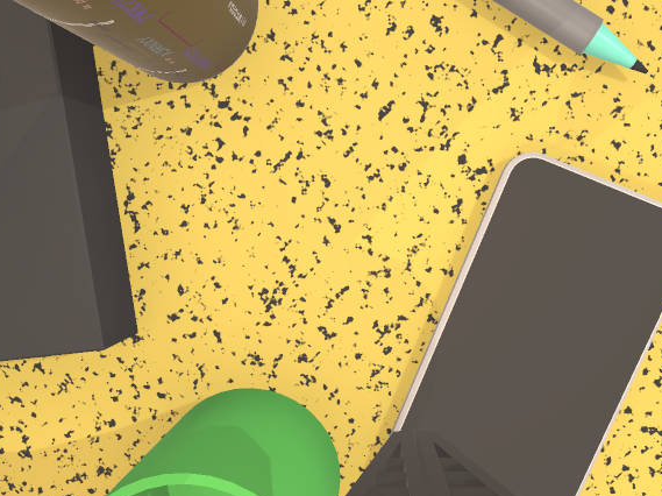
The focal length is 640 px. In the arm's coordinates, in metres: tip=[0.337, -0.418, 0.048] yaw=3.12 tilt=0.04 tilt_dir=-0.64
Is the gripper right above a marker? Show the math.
Marker: pixel (574, 29)
Going straight down, the gripper lands at: (403, 345)
Gap right in the picture ~ 0.056 m
Gap up in the picture ~ 0.108 m
Picture right, in the arm's axes = (cos(yaw), sin(yaw)) = (cos(3.12), sin(3.12)) = (-1.000, 0.022)
Picture up, in the arm's axes = (-sin(yaw), cos(yaw)) = (-0.022, -1.000)
Move = gap right * picture right + gap up * picture up = 0.056 * (-1.000, 0.022) + 0.108 * (-0.022, -1.000) = (-0.058, -0.107) m
New position = tip + move = (0.337, -0.418) + (-0.058, -0.107) = (0.279, -0.525) m
Length of the move = sqrt((-0.058)**2 + (-0.107)**2) = 0.122 m
Lined up (within 0.02 m)? 0.122 >= 0.02, so no
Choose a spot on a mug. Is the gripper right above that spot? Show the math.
Mug: pixel (235, 459)
Going straight down, the gripper lands at: (403, 345)
Gap right in the picture ~ -0.048 m
Gap up in the picture ~ -0.018 m
Picture right, in the arm's axes = (cos(yaw), sin(yaw)) = (cos(3.12), sin(3.12)) = (-1.000, 0.022)
Picture up, in the arm's axes = (-sin(yaw), cos(yaw)) = (-0.022, -1.000)
Move = gap right * picture right + gap up * picture up = -0.048 * (-1.000, 0.022) + (-0.018) * (-0.022, -1.000) = (0.048, 0.017) m
New position = tip + move = (0.337, -0.418) + (0.048, 0.017) = (0.385, -0.401) m
Length of the move = sqrt(0.048**2 + 0.017**2) = 0.051 m
Lined up (within 0.02 m)? 0.051 >= 0.02, so no
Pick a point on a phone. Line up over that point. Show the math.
Phone: pixel (548, 327)
Going straight down, the gripper lands at: (403, 345)
Gap right in the picture ~ 0.051 m
Gap up in the picture ~ 0.008 m
Picture right, in the arm's axes = (cos(yaw), sin(yaw)) = (cos(3.12), sin(3.12)) = (-1.000, 0.022)
Picture up, in the arm's axes = (-sin(yaw), cos(yaw)) = (-0.022, -1.000)
Move = gap right * picture right + gap up * picture up = 0.051 * (-1.000, 0.022) + 0.008 * (-0.022, -1.000) = (-0.051, -0.007) m
New position = tip + move = (0.337, -0.418) + (-0.051, -0.007) = (0.286, -0.425) m
Length of the move = sqrt((-0.051)**2 + (-0.007)**2) = 0.051 m
Lined up already (within 0.02 m)? 0.051 >= 0.02, so no
